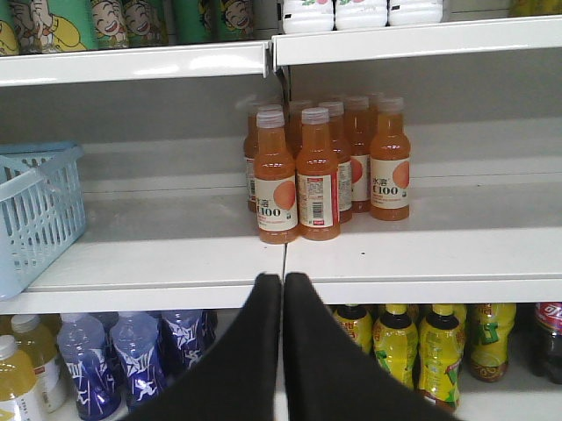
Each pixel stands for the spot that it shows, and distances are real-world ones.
The distance separating the spot at pixel (462, 181) and the spot at pixel (272, 203) is roughly 16.6 inches.
Looking through the camera, the spot at pixel (45, 200) is about 24.6 inches away.
From where the picture was taken, the spot at pixel (462, 181) is about 33.2 inches away.
